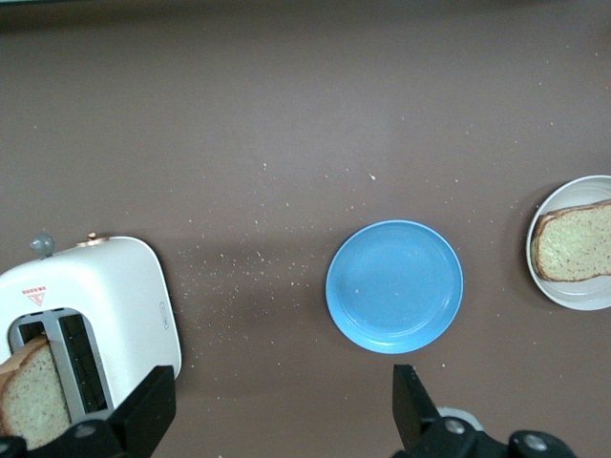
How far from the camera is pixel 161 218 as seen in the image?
529mm

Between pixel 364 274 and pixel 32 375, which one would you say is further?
pixel 364 274

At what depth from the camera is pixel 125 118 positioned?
510 mm

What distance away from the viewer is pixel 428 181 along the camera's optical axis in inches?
21.07

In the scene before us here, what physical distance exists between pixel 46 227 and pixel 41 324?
0.187 metres

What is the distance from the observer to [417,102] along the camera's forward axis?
520 millimetres

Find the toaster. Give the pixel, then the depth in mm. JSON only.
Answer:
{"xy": [96, 296], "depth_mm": 381}

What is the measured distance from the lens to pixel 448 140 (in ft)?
1.734

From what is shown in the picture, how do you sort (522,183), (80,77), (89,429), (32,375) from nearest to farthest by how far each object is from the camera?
(89,429) < (32,375) < (80,77) < (522,183)

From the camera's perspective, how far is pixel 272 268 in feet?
1.788

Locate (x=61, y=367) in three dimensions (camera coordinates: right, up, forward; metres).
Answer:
(-0.265, -0.145, 0.392)

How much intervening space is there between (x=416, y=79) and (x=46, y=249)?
0.506 metres

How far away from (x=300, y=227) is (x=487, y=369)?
0.371 meters

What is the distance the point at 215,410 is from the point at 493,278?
47.3cm

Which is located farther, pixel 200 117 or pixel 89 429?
pixel 200 117

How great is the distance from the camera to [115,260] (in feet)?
1.409

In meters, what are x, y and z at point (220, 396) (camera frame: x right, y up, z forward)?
(-0.137, -0.253, 0.569)

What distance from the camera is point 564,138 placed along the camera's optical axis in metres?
0.533
